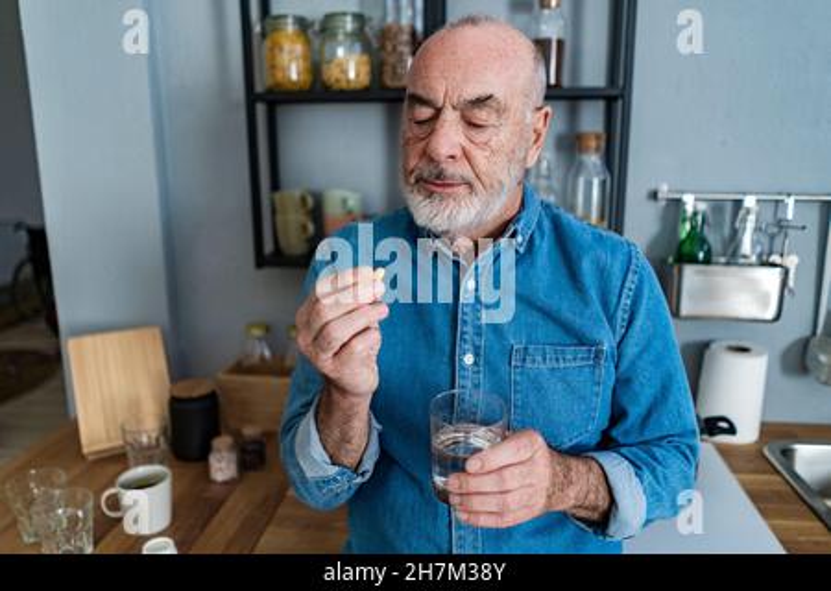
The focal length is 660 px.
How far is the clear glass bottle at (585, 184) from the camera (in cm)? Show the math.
Edge pixels: (594, 131), (591, 224)
Real span ≈ 17.8 cm
Span in pixels = √((594 - 591)² + (224 - 131)²) = 93 px
Depth = focal length · real span / span in pixels = 660 · 17.8 / 93 = 126.3 cm
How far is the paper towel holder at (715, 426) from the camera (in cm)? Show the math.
Edge pixels: (699, 427), (735, 425)
Real span ≈ 6.7 cm
Span in pixels = √((735 - 699)² + (427 - 425)²) = 36 px
Depth = focal length · real span / span in pixels = 660 · 6.7 / 36 = 122.8 cm
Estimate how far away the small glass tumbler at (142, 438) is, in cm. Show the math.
Edge pixels: (144, 415), (144, 465)
Real span ≈ 8.9 cm
Span in pixels = 465 - 415 = 50 px
Depth = focal length · real span / span in pixels = 660 · 8.9 / 50 = 117.5 cm
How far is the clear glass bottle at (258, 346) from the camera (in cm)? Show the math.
Edge pixels: (257, 321), (257, 370)
Real span ≈ 10.4 cm
Span in pixels = 370 - 321 = 49 px
Depth = focal length · real span / span in pixels = 660 · 10.4 / 49 = 140.1 cm
